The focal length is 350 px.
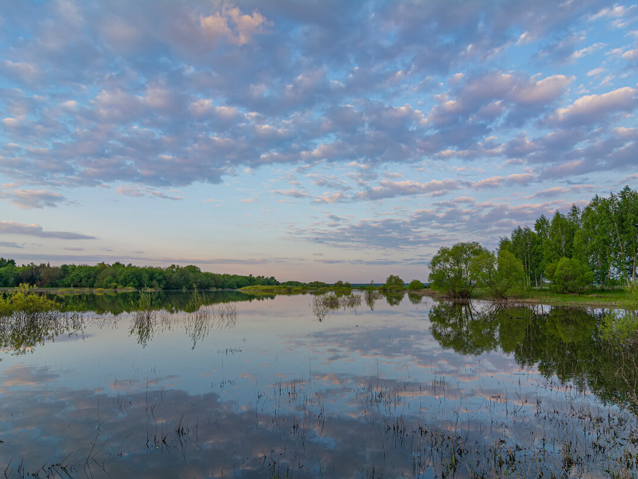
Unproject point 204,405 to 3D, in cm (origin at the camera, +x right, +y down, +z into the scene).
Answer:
(-367, 533, 1099)

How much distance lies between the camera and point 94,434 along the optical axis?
8.84 m

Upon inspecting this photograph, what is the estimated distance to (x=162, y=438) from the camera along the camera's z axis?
8667 mm

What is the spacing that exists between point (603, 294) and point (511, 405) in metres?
64.7

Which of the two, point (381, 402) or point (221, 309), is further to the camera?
point (221, 309)

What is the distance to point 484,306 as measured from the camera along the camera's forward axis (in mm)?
54981

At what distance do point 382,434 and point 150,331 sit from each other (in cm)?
2244

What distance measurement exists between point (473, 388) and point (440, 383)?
1.19 metres

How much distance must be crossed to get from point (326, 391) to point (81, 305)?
3967 cm

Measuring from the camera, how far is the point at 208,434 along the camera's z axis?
8889 millimetres

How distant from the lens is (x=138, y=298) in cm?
6508

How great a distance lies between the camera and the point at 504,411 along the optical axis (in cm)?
1098

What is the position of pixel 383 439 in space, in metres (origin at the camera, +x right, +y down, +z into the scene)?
(1.62, 5.07, 8.76)

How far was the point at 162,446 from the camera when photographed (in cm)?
830

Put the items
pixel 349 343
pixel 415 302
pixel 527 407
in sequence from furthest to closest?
pixel 415 302 → pixel 349 343 → pixel 527 407

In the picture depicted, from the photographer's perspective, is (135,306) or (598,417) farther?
(135,306)

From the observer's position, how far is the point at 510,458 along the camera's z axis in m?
7.87

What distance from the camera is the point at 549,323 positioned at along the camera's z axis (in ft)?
107

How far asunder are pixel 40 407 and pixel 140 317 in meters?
21.7

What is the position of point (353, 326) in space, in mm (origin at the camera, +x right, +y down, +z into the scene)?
(2992, 7718, 30749)

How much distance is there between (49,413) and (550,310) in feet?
171

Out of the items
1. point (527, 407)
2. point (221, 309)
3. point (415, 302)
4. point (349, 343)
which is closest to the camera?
point (527, 407)

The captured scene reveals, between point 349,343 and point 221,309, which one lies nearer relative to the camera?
point 349,343
